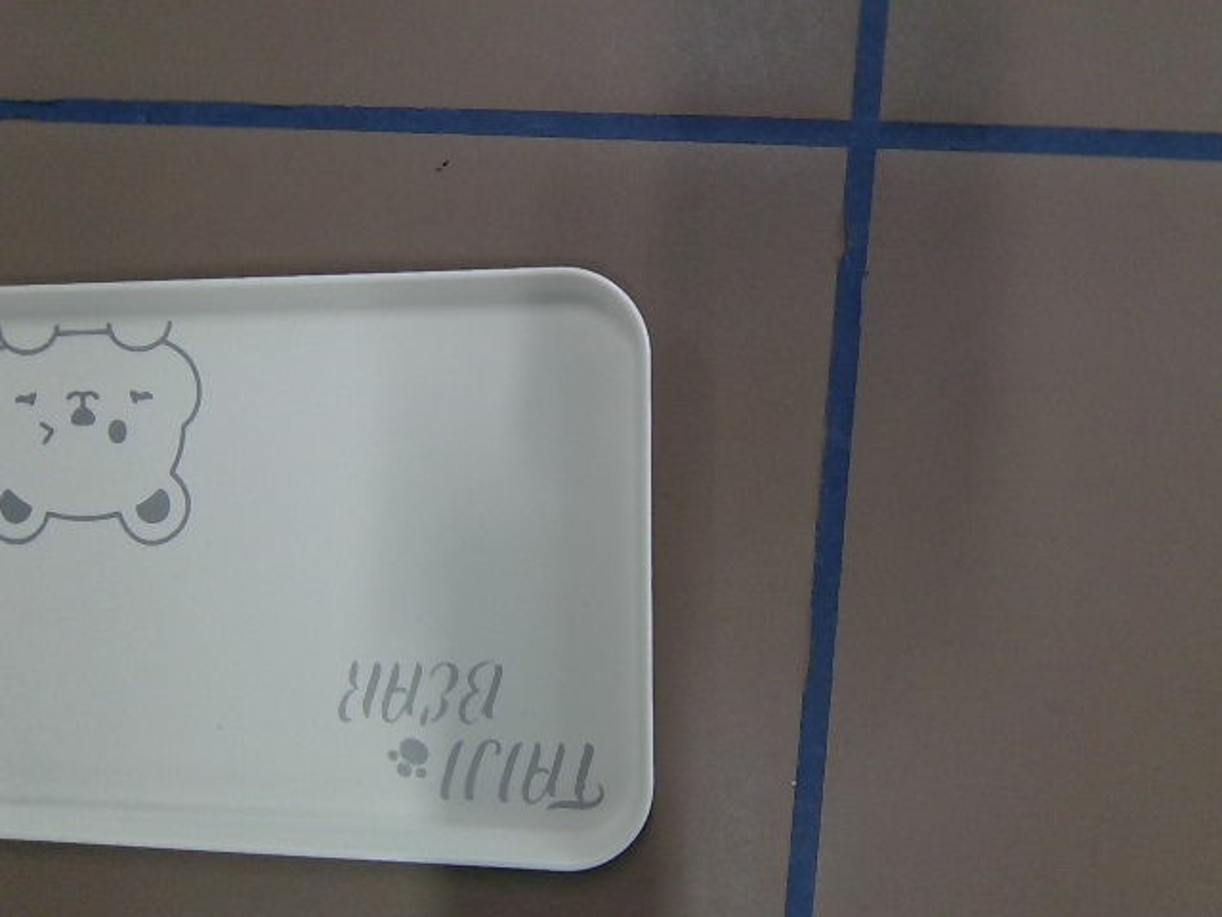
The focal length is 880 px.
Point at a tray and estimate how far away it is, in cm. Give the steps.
Pixel: (325, 520)
Opposite edges: (326, 277), (326, 854)
Size in the image = 854 - 277 = 577 px
True size: about 22.5 cm
Depth = focal length * true size / size in the image = 880 * 22.5 / 577 = 34.3 cm
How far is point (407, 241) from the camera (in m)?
0.35
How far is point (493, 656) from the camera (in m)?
0.34
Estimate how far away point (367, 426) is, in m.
0.35
